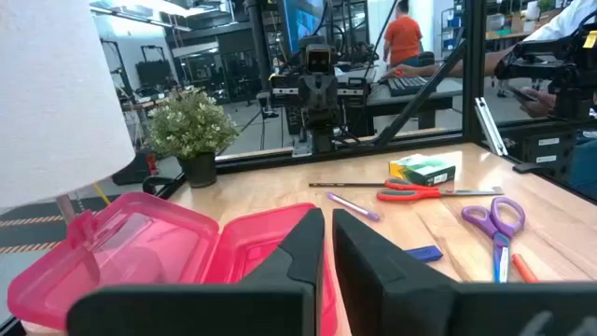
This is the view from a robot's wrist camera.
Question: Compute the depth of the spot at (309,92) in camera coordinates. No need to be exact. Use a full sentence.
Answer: Relative to the camera, the spot at (309,92) sits at a depth of 22 in.

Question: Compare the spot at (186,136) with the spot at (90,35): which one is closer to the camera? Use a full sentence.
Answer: Between the spot at (186,136) and the spot at (90,35), the one more in the foreground is the spot at (90,35).

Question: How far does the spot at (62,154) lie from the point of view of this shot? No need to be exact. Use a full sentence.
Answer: The range from the camera to the spot at (62,154) is 10 in.

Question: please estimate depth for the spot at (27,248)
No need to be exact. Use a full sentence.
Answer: From the viewpoint of this photo, the spot at (27,248) is 93 in away.

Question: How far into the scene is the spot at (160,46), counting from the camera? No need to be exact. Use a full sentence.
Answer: The spot at (160,46) lies at roughly 168 in from the camera.

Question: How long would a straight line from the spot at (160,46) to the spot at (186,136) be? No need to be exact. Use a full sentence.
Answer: Between the spot at (160,46) and the spot at (186,136), the distance is 172 in.

